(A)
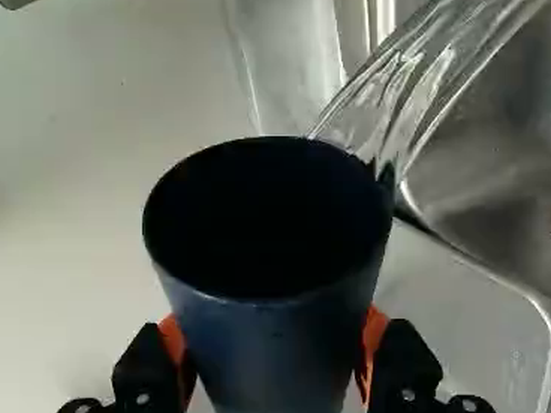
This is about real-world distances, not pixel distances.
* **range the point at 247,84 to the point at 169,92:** 3.5 inches
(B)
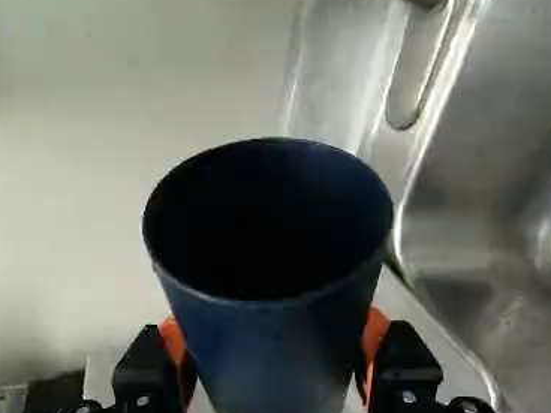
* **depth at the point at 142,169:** 17.2 inches
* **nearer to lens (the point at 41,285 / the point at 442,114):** the point at 442,114
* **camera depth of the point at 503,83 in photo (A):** 14.4 inches
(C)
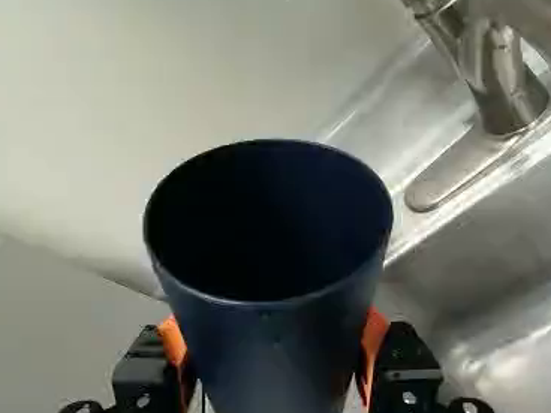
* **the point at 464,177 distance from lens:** 14.5 inches
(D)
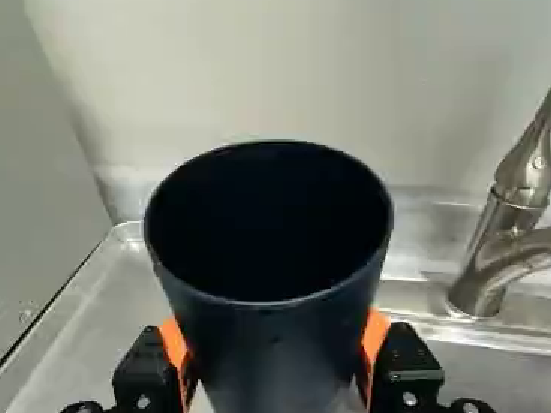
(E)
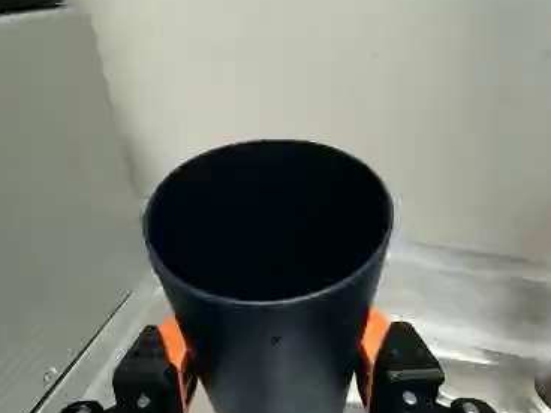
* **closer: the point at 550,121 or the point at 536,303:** the point at 550,121
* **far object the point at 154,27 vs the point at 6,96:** the point at 154,27
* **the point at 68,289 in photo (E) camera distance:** 12.9 inches
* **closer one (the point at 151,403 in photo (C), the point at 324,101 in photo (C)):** the point at 151,403 in photo (C)
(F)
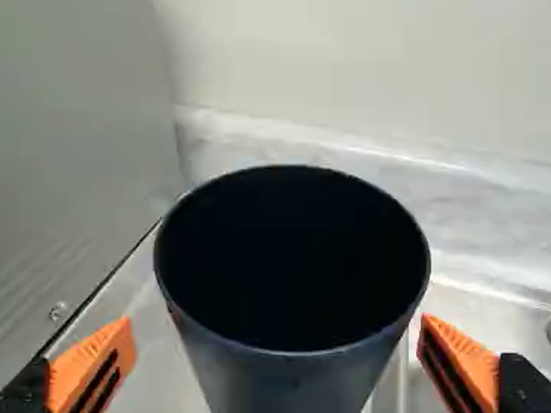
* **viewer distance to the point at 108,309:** 10.8 inches
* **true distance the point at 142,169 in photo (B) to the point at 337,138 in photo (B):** 9.5 inches
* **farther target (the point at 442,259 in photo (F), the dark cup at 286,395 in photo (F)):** the point at 442,259 in photo (F)
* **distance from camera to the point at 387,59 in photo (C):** 16.6 inches
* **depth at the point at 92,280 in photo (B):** 19.1 inches
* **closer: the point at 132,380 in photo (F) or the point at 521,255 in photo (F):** the point at 132,380 in photo (F)
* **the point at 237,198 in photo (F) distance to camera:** 5.8 inches
